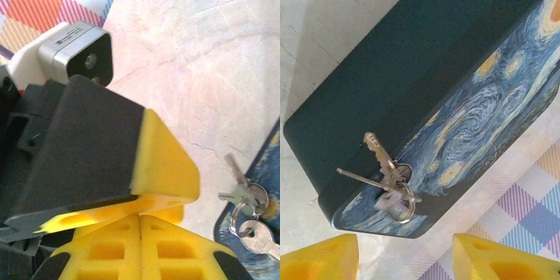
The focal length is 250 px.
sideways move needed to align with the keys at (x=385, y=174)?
9 millimeters left
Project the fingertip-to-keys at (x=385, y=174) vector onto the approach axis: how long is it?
approx. 33 millimeters
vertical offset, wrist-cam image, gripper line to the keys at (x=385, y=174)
12 millimeters up
